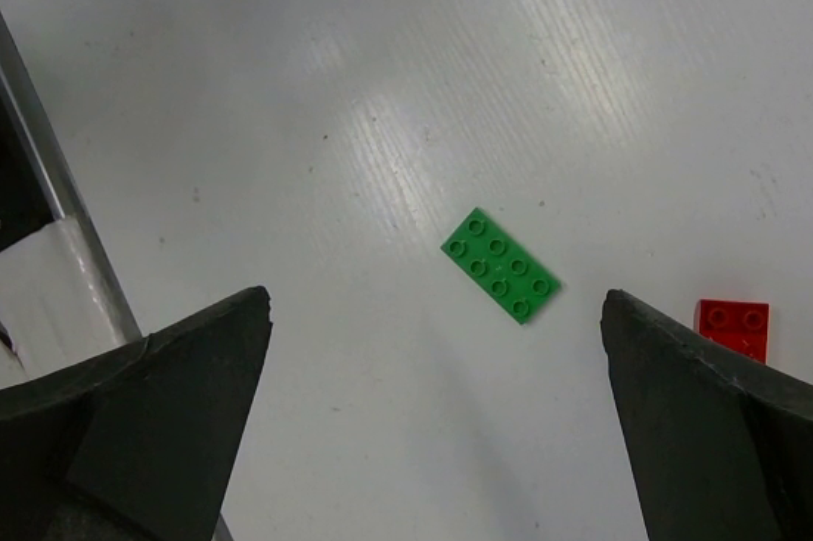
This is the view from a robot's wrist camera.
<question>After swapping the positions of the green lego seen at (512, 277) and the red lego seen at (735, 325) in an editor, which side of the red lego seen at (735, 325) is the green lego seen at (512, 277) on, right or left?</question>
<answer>right</answer>
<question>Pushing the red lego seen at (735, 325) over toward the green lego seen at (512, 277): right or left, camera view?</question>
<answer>left</answer>
